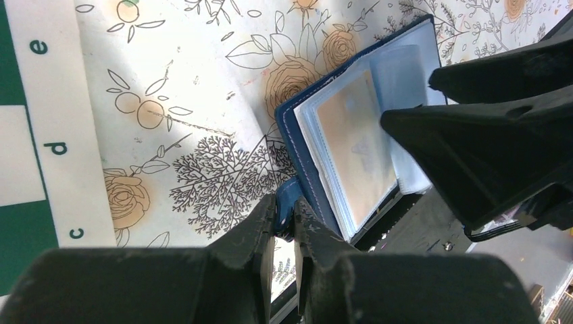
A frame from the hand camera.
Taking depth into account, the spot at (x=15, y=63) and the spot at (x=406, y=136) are 7.0 inches apart.
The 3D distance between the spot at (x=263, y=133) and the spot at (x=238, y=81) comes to 1.2 inches.
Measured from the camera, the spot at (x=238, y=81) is 5.8 inches away.
